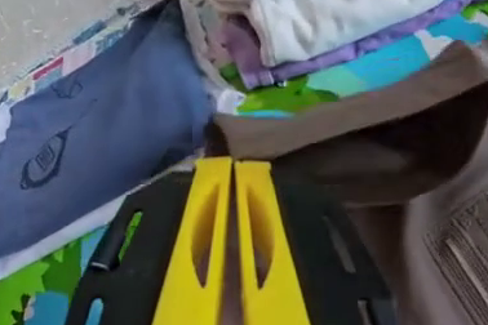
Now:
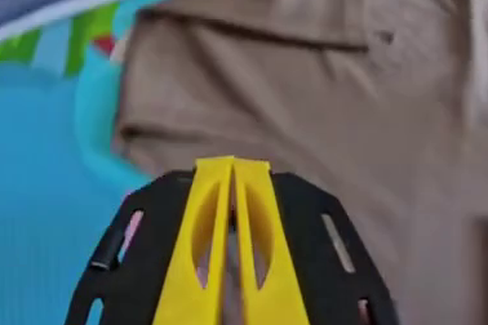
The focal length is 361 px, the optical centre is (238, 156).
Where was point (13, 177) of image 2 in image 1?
out of view
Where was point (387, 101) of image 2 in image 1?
out of view
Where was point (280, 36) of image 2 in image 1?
hidden
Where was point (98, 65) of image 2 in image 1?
hidden
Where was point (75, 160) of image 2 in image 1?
out of view
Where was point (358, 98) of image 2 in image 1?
out of view
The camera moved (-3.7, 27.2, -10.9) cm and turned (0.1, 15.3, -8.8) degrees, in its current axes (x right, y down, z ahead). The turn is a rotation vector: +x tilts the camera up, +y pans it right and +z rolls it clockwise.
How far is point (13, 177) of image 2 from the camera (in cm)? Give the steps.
In image 1: out of view, so can't triangulate
Depth by eye ≈ 34.7 cm
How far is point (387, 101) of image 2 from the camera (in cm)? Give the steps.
In image 1: out of view, so can't triangulate
Depth by eye ≈ 36.3 cm
